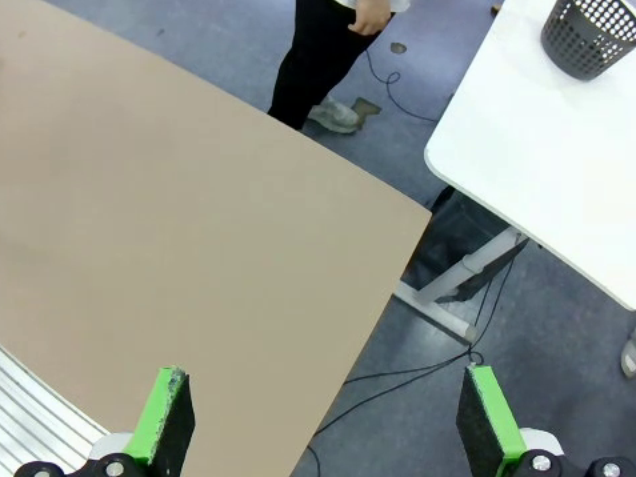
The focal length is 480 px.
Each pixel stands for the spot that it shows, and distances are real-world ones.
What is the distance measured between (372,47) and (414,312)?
123.6cm

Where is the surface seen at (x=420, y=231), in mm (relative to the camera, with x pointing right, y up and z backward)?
(180, 13, -832)

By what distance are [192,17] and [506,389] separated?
6.837 feet

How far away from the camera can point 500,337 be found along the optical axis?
1734 millimetres

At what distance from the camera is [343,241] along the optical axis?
2.624 feet

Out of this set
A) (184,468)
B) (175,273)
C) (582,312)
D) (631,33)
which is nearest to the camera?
(184,468)

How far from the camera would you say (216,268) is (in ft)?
2.448

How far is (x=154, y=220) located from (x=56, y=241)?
0.170 metres

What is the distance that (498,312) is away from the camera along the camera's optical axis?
1771mm

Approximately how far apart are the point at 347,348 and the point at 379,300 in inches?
3.80

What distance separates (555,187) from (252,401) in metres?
0.745

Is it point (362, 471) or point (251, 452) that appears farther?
point (362, 471)

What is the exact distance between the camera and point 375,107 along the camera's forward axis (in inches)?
78.52

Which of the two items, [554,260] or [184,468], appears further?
[554,260]

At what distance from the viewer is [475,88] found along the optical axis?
0.997 meters

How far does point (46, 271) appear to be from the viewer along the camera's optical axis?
0.694 m

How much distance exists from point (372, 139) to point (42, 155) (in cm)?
140.4

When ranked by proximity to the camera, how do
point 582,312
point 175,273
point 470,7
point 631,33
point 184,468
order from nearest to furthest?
point 184,468 < point 175,273 < point 631,33 < point 582,312 < point 470,7

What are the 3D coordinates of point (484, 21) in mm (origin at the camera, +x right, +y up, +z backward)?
(920, 1197, -2372)

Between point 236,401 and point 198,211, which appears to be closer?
point 236,401

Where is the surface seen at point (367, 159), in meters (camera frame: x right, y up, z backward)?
(0.197, 0.317, -1.903)

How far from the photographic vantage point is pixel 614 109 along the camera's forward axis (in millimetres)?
1089

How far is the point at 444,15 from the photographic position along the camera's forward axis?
2326 mm
